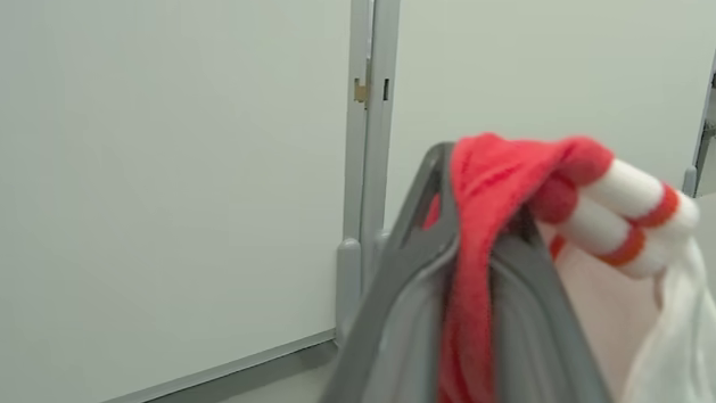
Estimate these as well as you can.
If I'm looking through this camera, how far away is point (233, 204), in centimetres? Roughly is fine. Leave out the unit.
82
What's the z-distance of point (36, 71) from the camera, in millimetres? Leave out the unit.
654
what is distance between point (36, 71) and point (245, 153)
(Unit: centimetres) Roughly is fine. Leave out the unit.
26
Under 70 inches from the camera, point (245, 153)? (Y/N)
Y
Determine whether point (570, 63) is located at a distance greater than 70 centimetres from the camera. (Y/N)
Y
